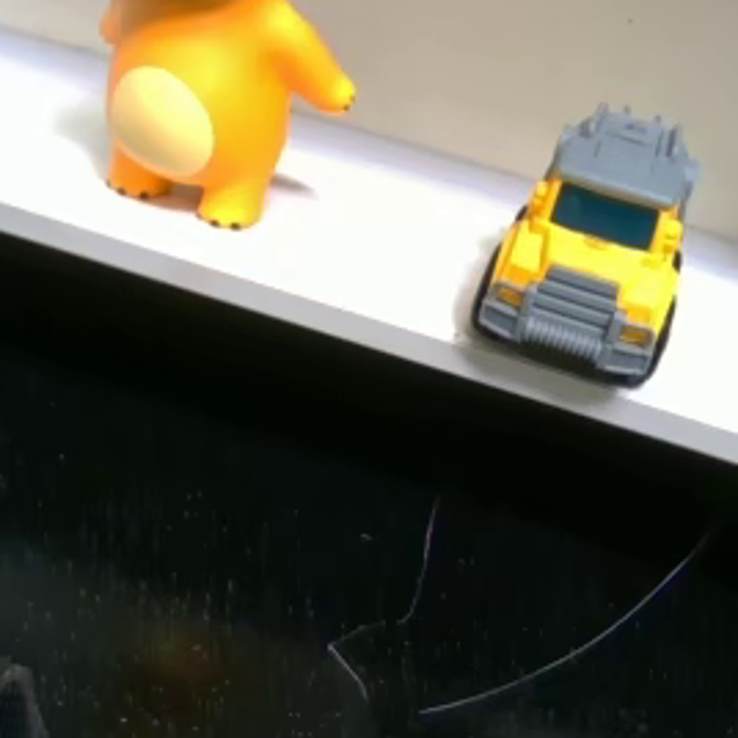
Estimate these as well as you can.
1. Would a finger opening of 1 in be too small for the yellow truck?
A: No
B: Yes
B
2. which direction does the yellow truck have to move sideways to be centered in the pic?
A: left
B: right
A
